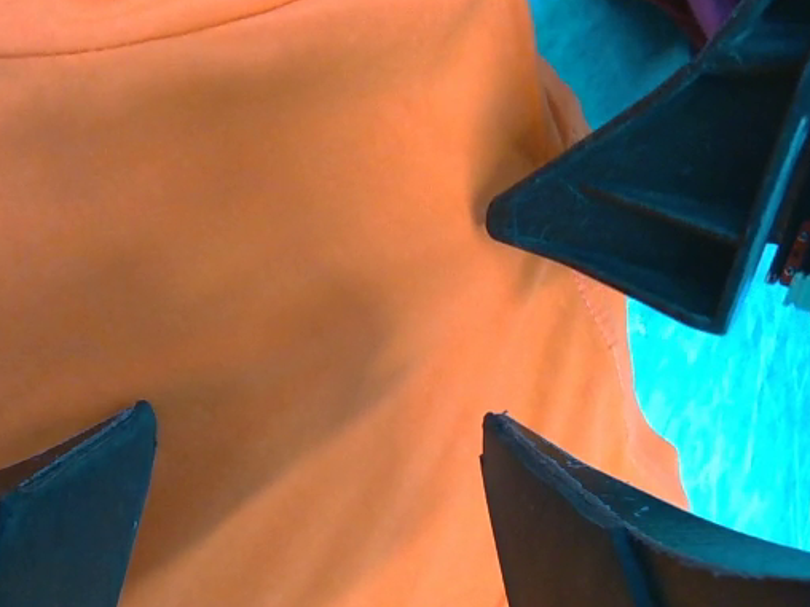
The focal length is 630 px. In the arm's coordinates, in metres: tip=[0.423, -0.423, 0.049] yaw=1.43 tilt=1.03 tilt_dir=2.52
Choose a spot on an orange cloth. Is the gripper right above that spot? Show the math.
Orange cloth: pixel (192, 187)
Going straight down, the gripper lands at: (259, 412)
Gap right in the image ≈ -0.021 m
Gap up in the image ≈ 0.058 m
Image right, in the arm's axes = (cos(yaw), sin(yaw)) = (cos(1.43), sin(1.43)) = (0.140, 0.990)
Image up, in the arm's axes = (-sin(yaw), cos(yaw)) = (-0.990, 0.140)
Move = gap right × image right + gap up × image up = -0.021 × (0.140, 0.990) + 0.058 × (-0.990, 0.140) = (-0.060, -0.013) m
Goal = tip + move = (0.423, -0.423) + (-0.060, -0.013) = (0.363, -0.436) m
Distance to move = √((-0.060)² + (-0.013)²) = 0.061 m
Lined up (within 0.02 m)? 0.061 ≥ 0.02, so no
